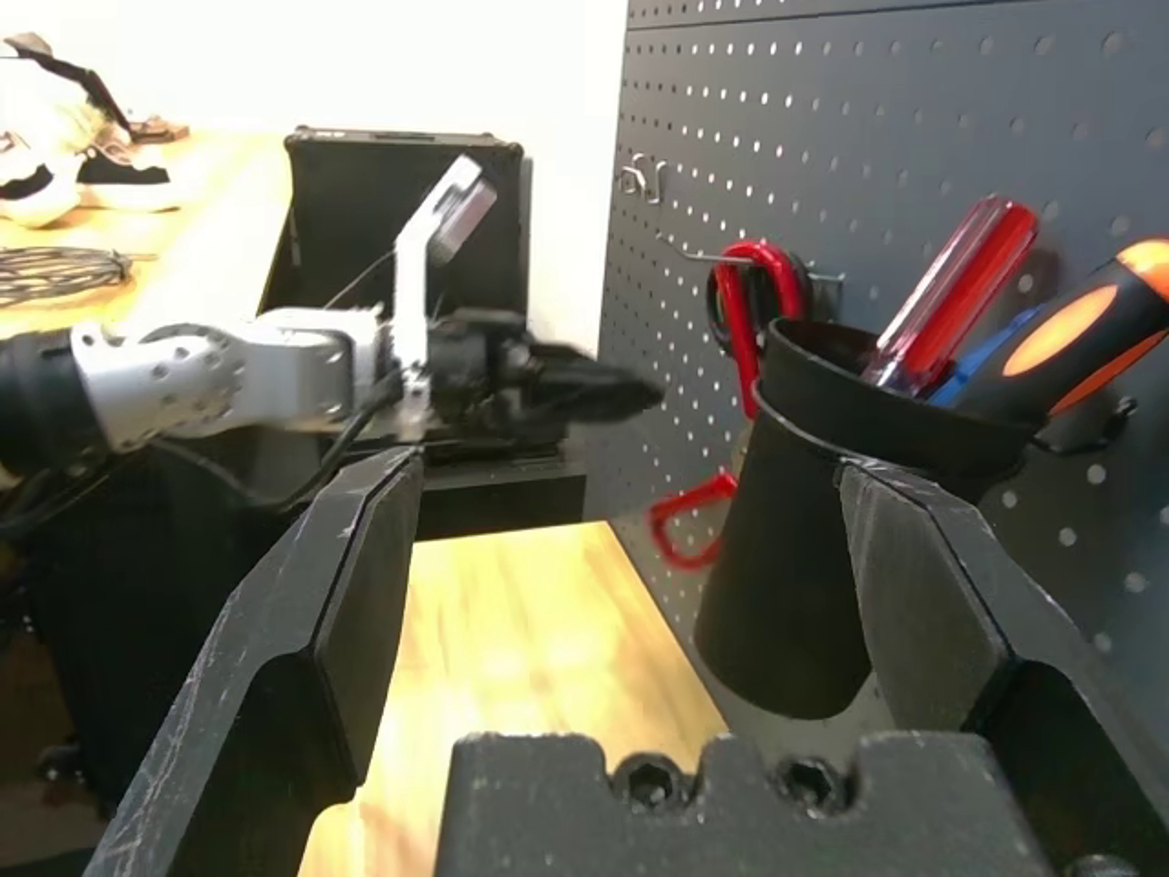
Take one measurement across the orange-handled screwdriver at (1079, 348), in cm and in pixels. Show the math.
Real span ≈ 2.5 cm
Edge pixels: (1049, 304), (1104, 384)
Span in the image = √((1104 − 1049)² + (384 − 304)²) = 97 px
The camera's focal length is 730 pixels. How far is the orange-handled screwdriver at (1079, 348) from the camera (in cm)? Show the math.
Distance = focal length × real span / span in the image = 730 × 2.5 / 97 = 18.8 cm
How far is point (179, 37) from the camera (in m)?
1.529
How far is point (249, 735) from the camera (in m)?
0.074
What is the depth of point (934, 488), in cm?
10.7
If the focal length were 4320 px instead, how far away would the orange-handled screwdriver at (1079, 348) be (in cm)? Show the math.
Distance = focal length × real span / span in the image = 4320 × 2.5 / 97 = 111.3 cm
